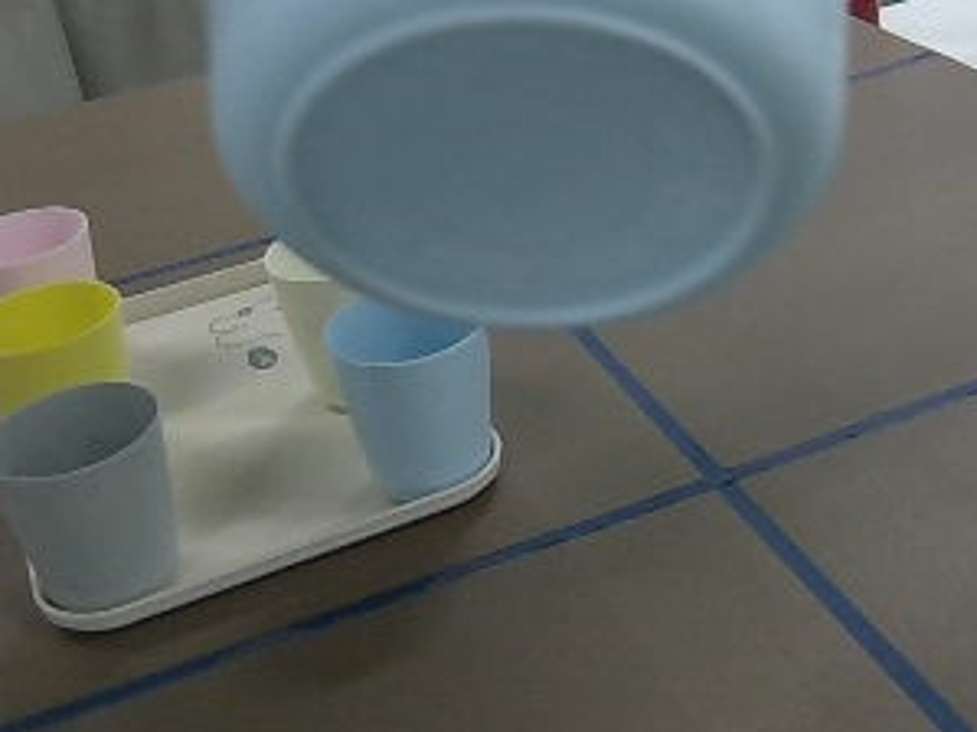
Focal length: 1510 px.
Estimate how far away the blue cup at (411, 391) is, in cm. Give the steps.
Actual size ≈ 6.6 cm
Edge pixels: (351, 412), (487, 366)
Size in pixels = √((487 − 351)² + (412 − 366)²) = 144 px
Distance from the camera = focal length × actual size ÷ size in pixels = 1510 × 6.6 ÷ 144 = 69.2 cm
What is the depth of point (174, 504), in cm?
73.3
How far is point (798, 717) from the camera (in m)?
0.557
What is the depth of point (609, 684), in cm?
58.6
